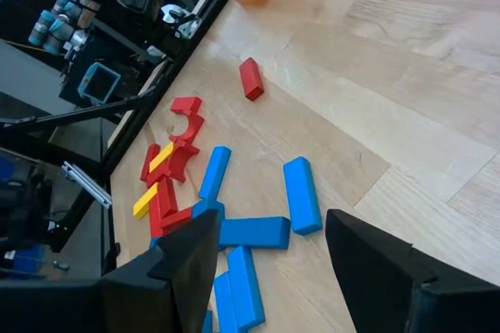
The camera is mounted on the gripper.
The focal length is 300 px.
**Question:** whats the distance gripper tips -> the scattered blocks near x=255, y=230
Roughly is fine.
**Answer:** 8 inches.

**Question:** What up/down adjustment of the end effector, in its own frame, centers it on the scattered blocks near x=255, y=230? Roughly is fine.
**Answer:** Down by 5 inches.

